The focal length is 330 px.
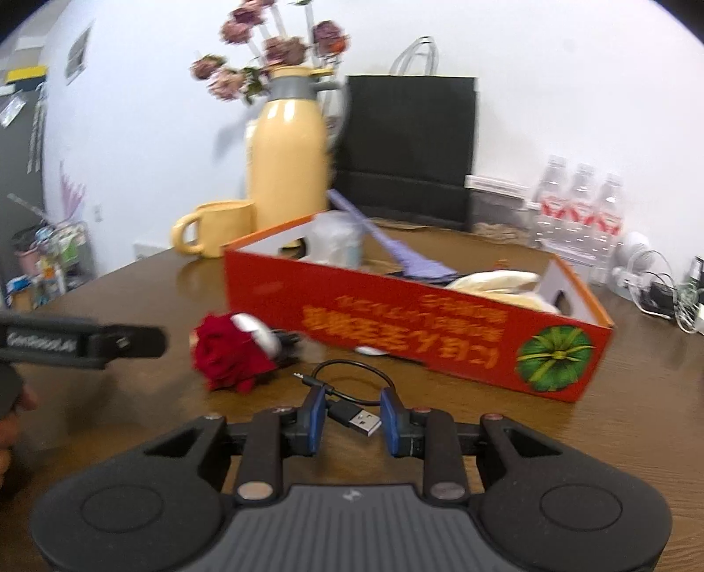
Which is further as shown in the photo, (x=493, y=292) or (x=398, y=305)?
(x=493, y=292)

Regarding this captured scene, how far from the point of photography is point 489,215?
493 mm

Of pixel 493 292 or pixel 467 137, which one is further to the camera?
pixel 467 137

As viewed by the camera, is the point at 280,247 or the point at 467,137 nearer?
the point at 280,247

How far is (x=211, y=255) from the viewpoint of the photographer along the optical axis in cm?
46.8

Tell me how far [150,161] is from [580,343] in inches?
50.58

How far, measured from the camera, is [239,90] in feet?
1.622

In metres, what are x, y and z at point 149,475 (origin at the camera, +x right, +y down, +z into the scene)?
(-0.043, 0.033, 0.053)

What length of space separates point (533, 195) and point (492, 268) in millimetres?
281

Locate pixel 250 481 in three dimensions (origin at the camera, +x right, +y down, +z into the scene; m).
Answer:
(-0.021, 0.033, 0.058)

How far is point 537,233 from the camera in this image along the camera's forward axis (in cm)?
52.9

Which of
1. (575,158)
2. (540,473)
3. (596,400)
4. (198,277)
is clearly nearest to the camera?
(540,473)

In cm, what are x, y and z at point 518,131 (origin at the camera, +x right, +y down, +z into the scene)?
(32.3, -36.3, 50.5)

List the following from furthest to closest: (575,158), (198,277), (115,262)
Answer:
1. (115,262)
2. (575,158)
3. (198,277)

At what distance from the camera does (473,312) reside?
213 millimetres

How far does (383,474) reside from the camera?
0.162m

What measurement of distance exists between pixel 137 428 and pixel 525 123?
0.730 m

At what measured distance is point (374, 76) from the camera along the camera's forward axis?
0.485 meters

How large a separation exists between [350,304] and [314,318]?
36mm

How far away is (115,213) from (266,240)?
4.223 feet

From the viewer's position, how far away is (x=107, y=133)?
0.965 meters

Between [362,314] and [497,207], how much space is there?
1.210 ft

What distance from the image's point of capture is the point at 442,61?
1.639 feet
